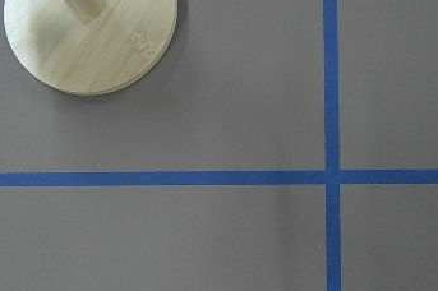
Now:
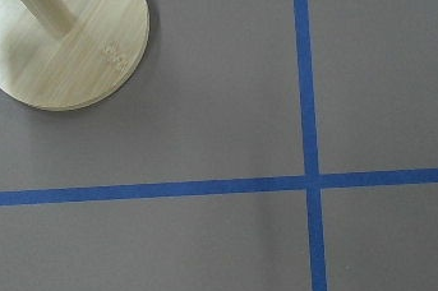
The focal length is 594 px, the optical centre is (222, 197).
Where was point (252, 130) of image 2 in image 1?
[275, 123]
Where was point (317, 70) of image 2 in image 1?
[343, 65]
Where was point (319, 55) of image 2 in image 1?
[346, 50]
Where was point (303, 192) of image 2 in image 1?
[322, 186]
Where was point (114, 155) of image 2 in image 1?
[137, 141]
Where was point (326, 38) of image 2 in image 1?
[354, 33]
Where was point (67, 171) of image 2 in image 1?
[90, 155]
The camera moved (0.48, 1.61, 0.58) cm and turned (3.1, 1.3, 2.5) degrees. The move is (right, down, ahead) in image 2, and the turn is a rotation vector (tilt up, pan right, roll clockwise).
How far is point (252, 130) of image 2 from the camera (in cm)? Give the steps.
In image 1: (275, 123)
Lens distortion: small
Without the rotation = (275, 123) rotated by (-3.1, -1.3, -2.5) degrees = (259, 154)
Shift in y = 154 - 130 = 24 px
Pixels from centre = 154 - 197 = -43 px
Depth = (focal length · move down - pixels from centre · move ahead) / shift = (594 · 1.61 - (-43) · 0.58) / 24 = (956.34 - (-24.94)) / 24 = 981.28 / 24 = 40.9 cm
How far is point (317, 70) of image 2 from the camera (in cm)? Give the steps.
In image 1: (343, 65)
Lens distortion: small
Without the rotation = (343, 65) rotated by (-3.1, -1.3, -2.5) degrees = (323, 94)
Shift in y = 94 - 70 = 24 px
Pixels from centre = 94 - 197 = -103 px
Depth = (focal length · move down - pixels from centre · move ahead) / shift = (594 · 1.61 - (-103) · 0.58) / 24 = (956.34 - (-59.74)) / 24 = 1016.08 / 24 = 42.3 cm
